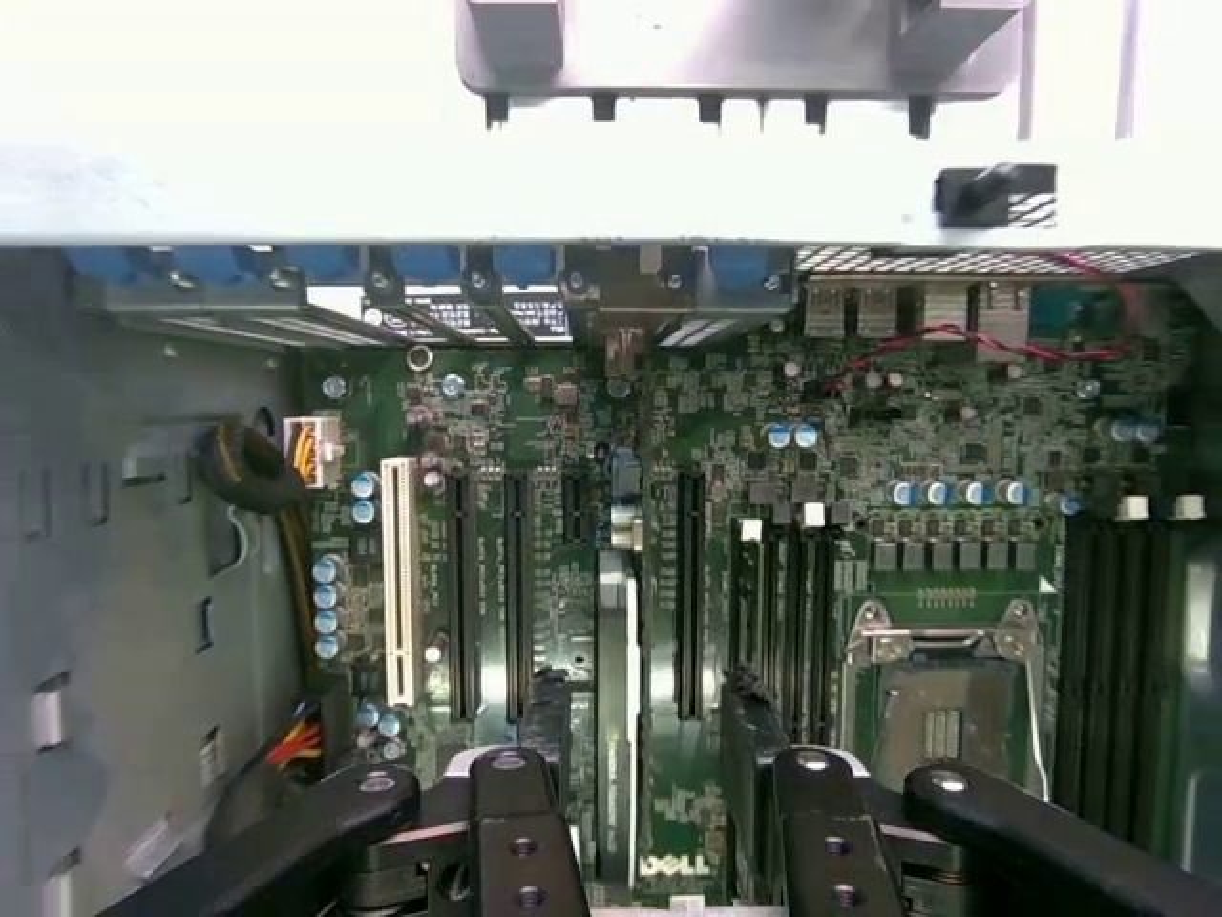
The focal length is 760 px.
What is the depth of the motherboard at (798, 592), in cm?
27.5
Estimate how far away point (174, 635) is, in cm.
19.5
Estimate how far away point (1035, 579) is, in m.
0.276
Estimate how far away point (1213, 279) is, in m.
0.209
